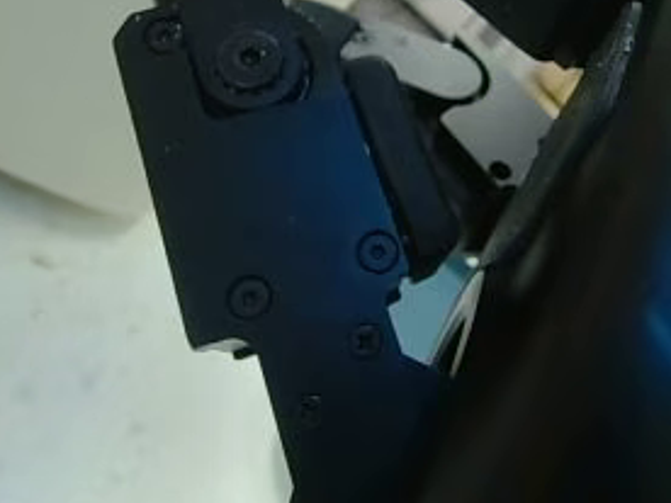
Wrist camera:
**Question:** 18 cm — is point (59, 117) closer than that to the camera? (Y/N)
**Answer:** N.

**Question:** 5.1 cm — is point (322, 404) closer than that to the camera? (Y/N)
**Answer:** N.

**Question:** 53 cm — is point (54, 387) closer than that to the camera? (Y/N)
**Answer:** Y.

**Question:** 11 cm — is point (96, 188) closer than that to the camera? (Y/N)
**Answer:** N.

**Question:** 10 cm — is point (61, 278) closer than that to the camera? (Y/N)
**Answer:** N.

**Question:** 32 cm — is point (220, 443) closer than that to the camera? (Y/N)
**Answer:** Y.

